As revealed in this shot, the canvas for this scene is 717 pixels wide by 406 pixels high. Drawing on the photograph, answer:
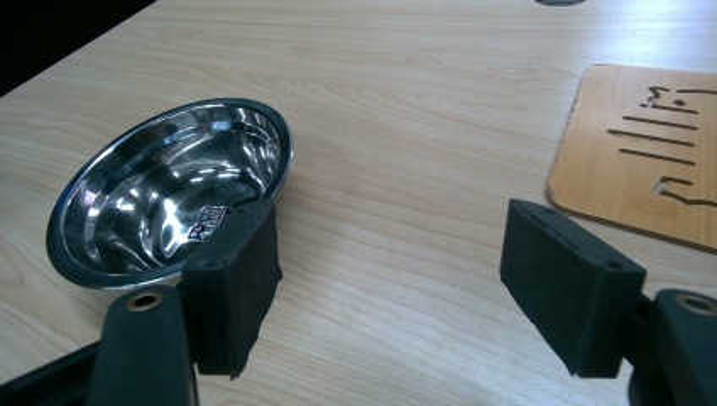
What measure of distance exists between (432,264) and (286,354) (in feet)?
0.272

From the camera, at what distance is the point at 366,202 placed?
0.730 feet

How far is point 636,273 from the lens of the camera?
0.217ft

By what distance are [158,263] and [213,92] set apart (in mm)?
190

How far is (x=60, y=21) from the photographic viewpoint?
64.0cm

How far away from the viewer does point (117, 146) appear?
0.230 metres

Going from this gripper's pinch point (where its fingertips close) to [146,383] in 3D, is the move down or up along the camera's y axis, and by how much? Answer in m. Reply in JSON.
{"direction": "down", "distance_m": 0.017}

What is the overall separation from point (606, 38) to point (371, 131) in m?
0.201

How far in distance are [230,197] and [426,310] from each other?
0.144 metres

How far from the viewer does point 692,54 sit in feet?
0.833

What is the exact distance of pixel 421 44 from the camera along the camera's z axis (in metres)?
0.329

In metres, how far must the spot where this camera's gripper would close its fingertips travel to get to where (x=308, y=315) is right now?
0.092

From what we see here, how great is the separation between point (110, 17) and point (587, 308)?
827mm

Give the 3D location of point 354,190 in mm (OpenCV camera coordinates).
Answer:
(-2, -8, 230)

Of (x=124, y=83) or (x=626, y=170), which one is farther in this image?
(x=124, y=83)

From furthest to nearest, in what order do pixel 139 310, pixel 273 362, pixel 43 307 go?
pixel 43 307, pixel 273 362, pixel 139 310

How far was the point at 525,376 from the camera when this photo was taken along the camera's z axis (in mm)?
148

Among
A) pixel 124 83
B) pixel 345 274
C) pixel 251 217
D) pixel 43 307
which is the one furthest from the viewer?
pixel 124 83

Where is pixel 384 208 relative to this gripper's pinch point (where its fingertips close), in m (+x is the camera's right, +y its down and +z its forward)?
(0.007, -0.003, 0.104)

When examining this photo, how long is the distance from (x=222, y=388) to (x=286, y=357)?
0.104ft

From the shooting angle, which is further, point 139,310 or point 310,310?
point 310,310

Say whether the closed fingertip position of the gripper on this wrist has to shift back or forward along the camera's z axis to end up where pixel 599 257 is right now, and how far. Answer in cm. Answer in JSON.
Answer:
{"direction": "back", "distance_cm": 4.3}

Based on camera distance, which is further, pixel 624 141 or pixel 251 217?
pixel 624 141

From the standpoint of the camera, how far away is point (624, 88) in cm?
24.1

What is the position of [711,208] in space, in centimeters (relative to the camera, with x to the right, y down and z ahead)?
(17.1, 0.3, 17.6)

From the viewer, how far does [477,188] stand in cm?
21.3

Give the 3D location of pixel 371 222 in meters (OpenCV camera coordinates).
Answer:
(0.008, 0.011, 0.212)
